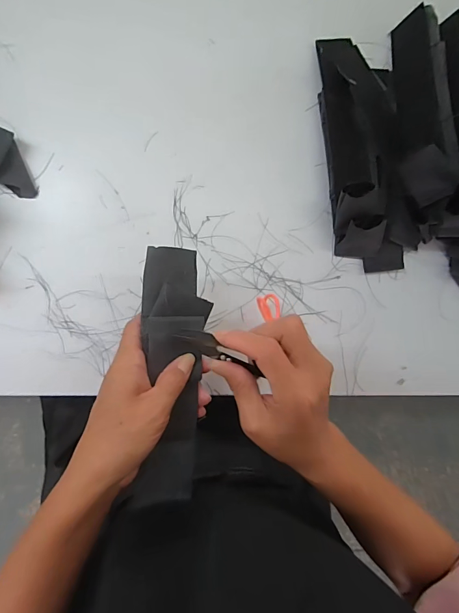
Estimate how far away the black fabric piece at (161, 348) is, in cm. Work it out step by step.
Endpoints: (177, 248), (164, 504)
Actual size ≈ 19.6 cm
Size in the image = sqrt((177 - 164)^2 + (504 - 248)^2) = 256 px
Focal length ≈ 360 px
Distance from the camera = focal length * actual size / size in the image = 360 * 19.6 / 256 = 27.6 cm
